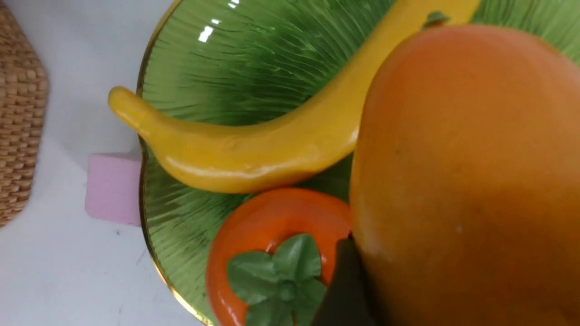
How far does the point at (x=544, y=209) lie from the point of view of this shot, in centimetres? Roughly 6.6cm.
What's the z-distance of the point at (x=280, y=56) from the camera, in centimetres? Estimated at 22.2cm.
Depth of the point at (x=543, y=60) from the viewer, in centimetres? 8.2cm.
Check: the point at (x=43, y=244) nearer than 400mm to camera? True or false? true
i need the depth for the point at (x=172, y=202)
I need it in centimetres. Around 22.0cm.
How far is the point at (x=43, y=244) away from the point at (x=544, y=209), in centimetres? Roughly 30.1cm in a straight line.
